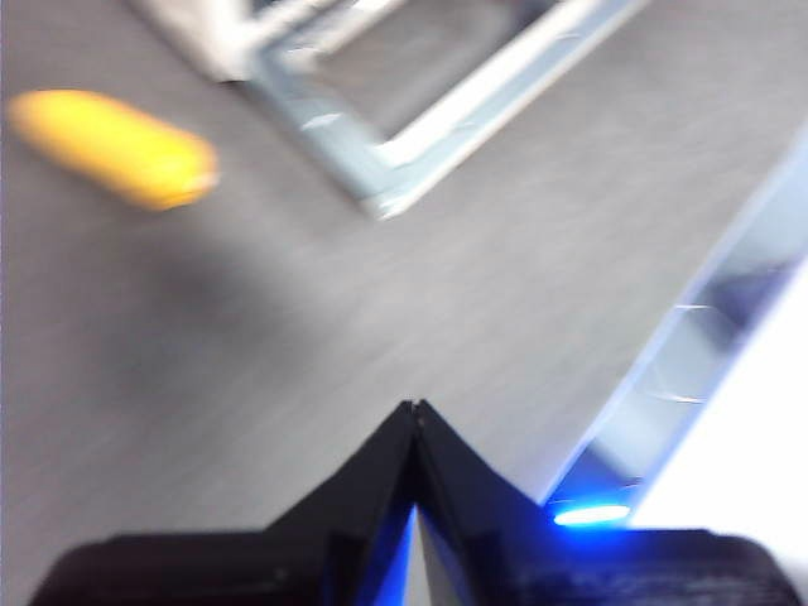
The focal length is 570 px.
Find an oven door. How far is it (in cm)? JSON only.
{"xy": [380, 190], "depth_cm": 38.1}
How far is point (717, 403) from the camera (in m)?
0.422
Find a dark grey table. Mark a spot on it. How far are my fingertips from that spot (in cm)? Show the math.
Where the fingertips would meet: at (418, 441), depth: about 12.3 cm
Dark grey table: at (254, 342), depth: about 38.4 cm
Ahead = object depth - fingertip depth = 38.4 - 12.3 = 26.1 cm
Right of the fingertips: about -10.7 cm
Down from the fingertips: about -0.4 cm
Straight-line distance = sqrt(ahead^2 + right^2 + down^2) = sqrt(26.1^2 + (-10.7)^2 + (-0.4)^2) = 28.2 cm
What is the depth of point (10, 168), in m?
0.396
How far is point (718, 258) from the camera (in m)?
0.456
